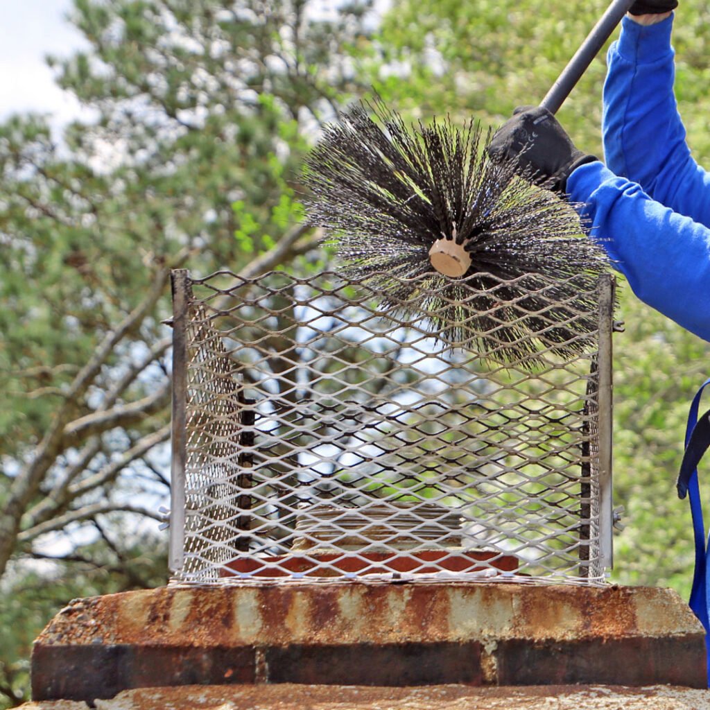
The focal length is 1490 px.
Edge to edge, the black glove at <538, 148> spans 10 centimetres.
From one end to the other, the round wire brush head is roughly 40 centimetres.
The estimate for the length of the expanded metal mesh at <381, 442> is 51 centimetres.
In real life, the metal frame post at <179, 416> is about 33 centimetres long.
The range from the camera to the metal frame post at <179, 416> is 162 centimetres.
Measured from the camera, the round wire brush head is 173 centimetres away.
